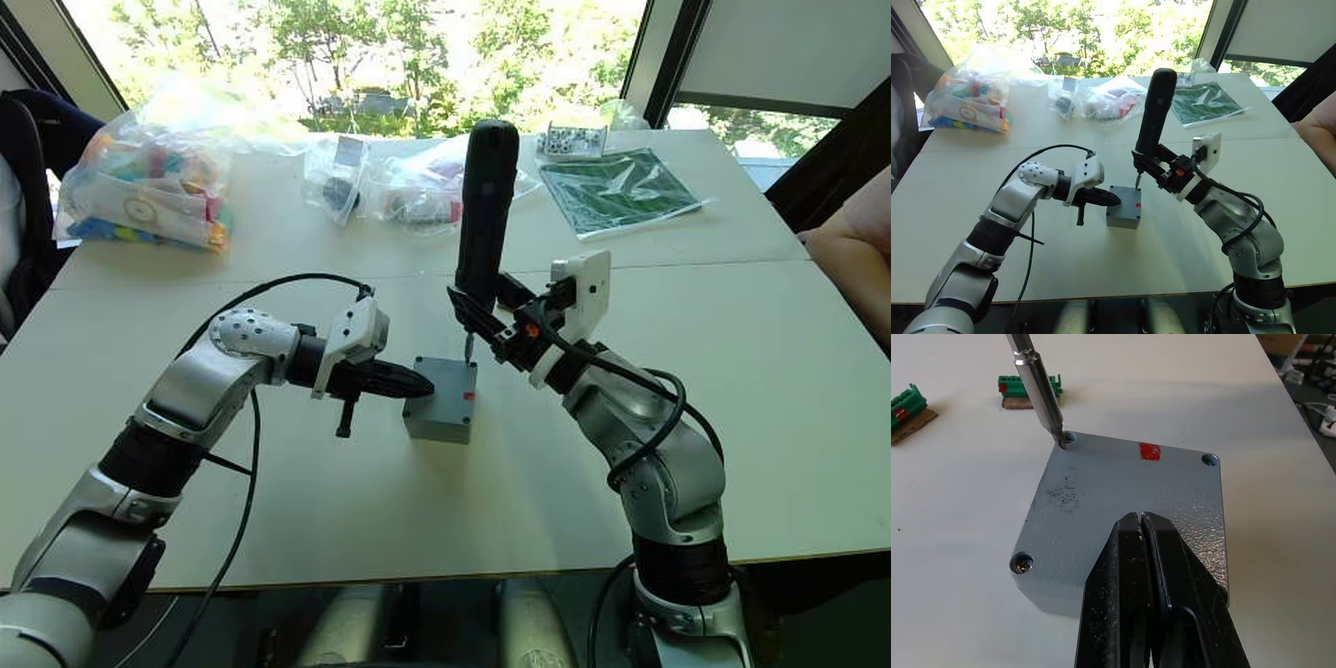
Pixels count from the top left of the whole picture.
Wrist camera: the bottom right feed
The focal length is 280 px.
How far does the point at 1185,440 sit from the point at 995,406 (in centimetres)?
14.8

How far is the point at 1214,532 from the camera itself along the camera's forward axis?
10.2 cm

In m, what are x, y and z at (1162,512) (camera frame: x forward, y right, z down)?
(0.105, 0.018, 0.005)

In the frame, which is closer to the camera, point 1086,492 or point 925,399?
point 1086,492

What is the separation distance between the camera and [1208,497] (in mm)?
111

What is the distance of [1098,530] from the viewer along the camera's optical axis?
10.2 centimetres

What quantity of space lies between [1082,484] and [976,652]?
0.288 feet

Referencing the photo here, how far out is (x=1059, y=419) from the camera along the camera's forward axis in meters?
0.11

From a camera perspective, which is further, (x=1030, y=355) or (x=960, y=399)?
(x=960, y=399)

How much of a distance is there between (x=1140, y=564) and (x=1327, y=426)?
1514 millimetres

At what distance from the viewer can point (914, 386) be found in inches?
7.52

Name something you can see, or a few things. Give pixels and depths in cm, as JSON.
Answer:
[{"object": "lid", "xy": [1127, 501], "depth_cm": 10.8}]

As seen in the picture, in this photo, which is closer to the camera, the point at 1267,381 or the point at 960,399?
the point at 960,399

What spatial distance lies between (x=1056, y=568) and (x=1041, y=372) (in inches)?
2.66

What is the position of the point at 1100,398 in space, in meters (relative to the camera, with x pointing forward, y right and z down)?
(0.224, -0.011, -0.083)

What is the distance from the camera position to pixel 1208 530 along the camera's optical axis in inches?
4.03

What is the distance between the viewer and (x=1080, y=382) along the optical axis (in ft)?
0.77

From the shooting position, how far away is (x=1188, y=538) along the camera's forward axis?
0.10 meters
